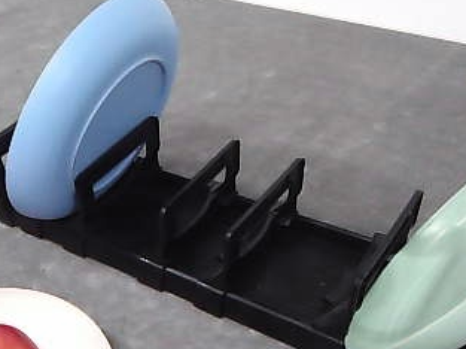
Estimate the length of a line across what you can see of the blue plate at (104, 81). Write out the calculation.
Actual span ≈ 18.1 cm
Opposite edges: (8, 193), (169, 12)
Span in the image = √((169 - 8)² + (193 - 12)²) = 242 px
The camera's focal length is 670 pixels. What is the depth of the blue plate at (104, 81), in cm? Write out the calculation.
Distance = focal length × actual span / span in the image = 670 × 18.1 / 242 = 50.1 cm
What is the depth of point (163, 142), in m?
0.671
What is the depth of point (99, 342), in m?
0.465
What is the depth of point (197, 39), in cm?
83.2
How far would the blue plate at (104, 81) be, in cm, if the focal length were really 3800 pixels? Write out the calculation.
Distance = focal length × actual span / span in the image = 3800 × 18.1 / 242 = 284.2 cm
